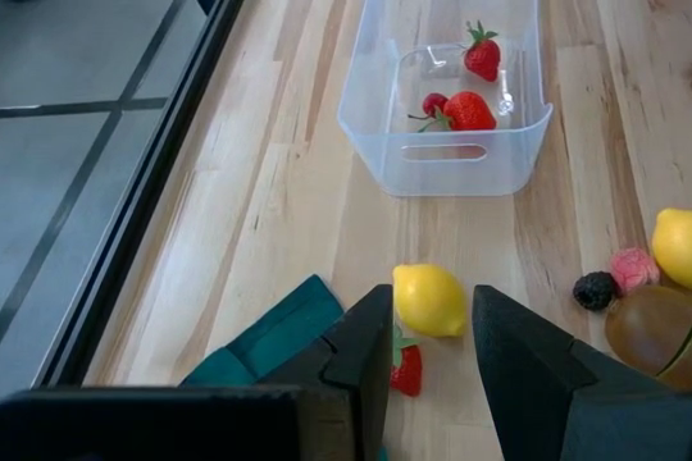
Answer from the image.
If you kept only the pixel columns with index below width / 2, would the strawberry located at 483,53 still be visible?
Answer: no
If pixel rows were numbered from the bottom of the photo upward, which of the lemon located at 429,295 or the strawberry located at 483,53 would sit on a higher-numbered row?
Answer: the strawberry
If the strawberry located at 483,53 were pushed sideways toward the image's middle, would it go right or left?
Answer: left
